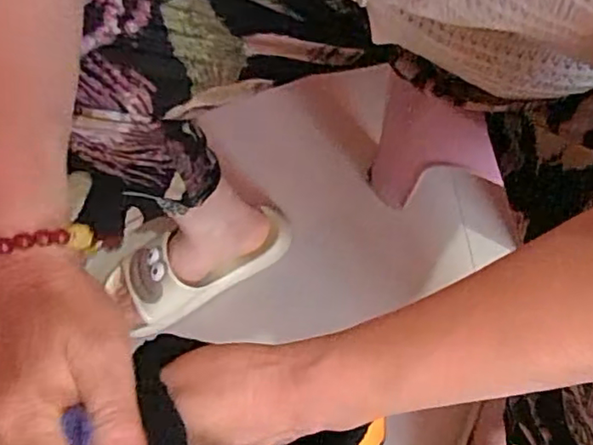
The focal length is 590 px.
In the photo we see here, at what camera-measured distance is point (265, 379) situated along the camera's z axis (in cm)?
27.8

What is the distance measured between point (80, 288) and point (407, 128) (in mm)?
465

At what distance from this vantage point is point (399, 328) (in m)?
0.267

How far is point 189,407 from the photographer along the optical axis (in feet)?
0.909

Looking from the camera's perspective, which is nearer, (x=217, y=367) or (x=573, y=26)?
(x=573, y=26)

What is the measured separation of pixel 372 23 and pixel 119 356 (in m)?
0.267

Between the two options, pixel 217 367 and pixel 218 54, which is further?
pixel 218 54

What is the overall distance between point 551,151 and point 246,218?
1.426 ft

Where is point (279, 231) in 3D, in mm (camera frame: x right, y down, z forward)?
(-14, 17, 802)

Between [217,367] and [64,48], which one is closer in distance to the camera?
[217,367]

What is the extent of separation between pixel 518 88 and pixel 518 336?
191mm

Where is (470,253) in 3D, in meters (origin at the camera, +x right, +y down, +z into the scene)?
(0.234, 0.043, 0.752)

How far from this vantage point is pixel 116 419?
256 millimetres

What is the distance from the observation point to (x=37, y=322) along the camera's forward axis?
26.9 cm

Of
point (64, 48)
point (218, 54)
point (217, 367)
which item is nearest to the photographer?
point (217, 367)

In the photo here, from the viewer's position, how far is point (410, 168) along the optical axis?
690 millimetres

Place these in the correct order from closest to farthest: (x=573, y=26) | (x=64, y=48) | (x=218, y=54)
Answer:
(x=573, y=26)
(x=64, y=48)
(x=218, y=54)

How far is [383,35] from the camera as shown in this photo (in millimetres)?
410

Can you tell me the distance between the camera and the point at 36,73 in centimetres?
32.6

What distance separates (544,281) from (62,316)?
0.208 m

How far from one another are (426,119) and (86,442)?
0.488 m

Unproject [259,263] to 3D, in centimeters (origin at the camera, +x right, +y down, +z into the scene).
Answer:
(-3.9, 5.9, 80.0)

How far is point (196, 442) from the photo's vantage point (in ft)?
0.916
